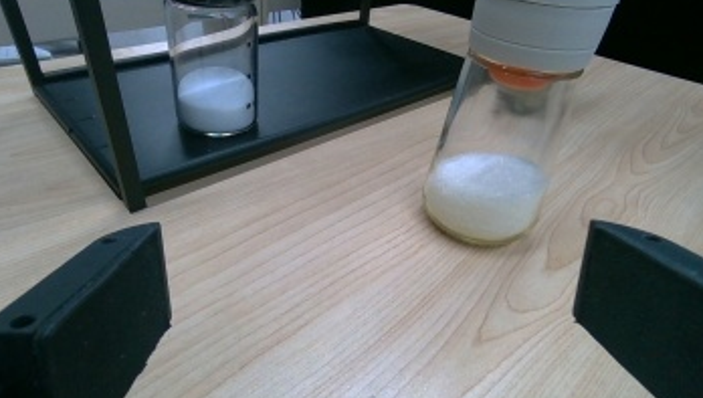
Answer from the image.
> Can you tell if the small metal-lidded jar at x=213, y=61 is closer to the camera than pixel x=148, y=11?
Yes
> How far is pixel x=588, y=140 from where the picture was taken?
Roughly 39.3 centimetres
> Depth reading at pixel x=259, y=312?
Roughly 19.5 centimetres
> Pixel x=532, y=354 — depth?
Roughly 19.7 centimetres
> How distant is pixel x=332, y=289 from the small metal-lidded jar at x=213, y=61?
Roughly 17.4 centimetres
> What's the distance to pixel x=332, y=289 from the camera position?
Roughly 21.3 centimetres
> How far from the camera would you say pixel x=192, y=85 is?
Roughly 29.4 centimetres
